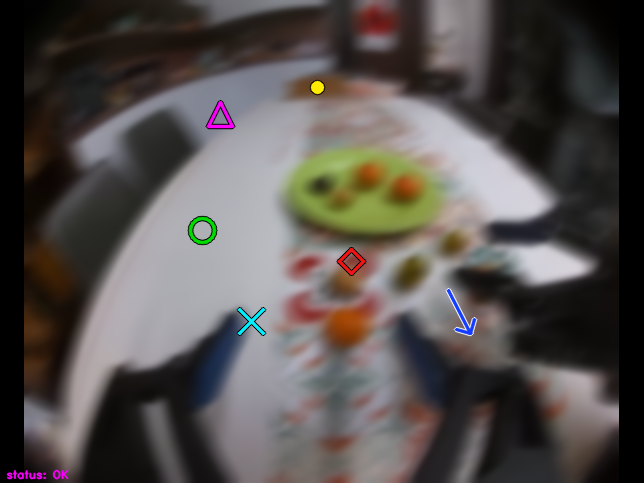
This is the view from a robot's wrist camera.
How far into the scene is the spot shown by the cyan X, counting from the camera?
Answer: about 195 mm
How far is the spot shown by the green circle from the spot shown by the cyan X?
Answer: about 162 mm
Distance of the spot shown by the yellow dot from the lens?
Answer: about 822 mm
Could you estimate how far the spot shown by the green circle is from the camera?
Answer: about 285 mm
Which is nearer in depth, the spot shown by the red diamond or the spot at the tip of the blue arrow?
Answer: the spot at the tip of the blue arrow
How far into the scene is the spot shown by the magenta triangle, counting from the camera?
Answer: about 1375 mm
